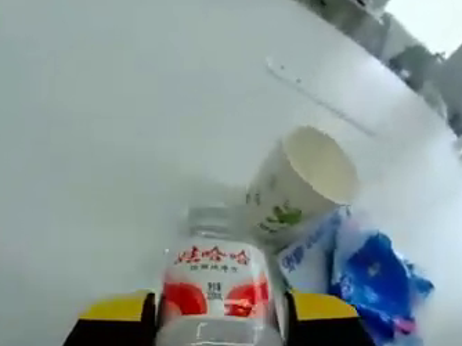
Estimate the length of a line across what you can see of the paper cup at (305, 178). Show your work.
Actual size ≈ 9.5 cm
Endpoints: (247, 222), (341, 151)
Size in pixels = √((341 − 247)² + (222 − 151)²) = 118 px
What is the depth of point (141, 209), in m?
0.209
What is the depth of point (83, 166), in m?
0.206
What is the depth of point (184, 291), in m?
0.092
